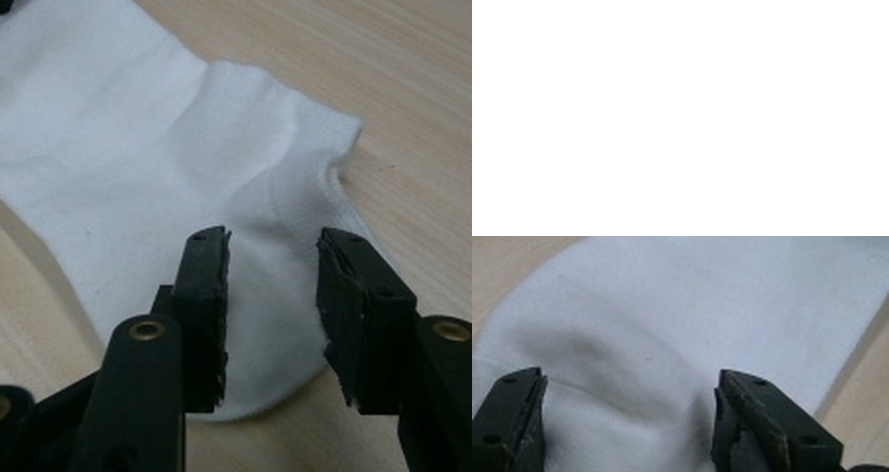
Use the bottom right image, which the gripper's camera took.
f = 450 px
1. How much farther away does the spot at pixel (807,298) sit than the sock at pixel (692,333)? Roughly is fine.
2 centimeters
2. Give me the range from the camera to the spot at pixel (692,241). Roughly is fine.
15 centimeters
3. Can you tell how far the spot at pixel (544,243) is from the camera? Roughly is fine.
14 centimeters
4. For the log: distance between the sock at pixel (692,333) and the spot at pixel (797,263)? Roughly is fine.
5 centimeters
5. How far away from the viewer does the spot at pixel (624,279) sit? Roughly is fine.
13 centimeters
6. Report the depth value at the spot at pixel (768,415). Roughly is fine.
8 centimeters
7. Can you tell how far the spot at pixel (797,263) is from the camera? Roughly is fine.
15 centimeters
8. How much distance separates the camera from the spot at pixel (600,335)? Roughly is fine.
10 centimeters
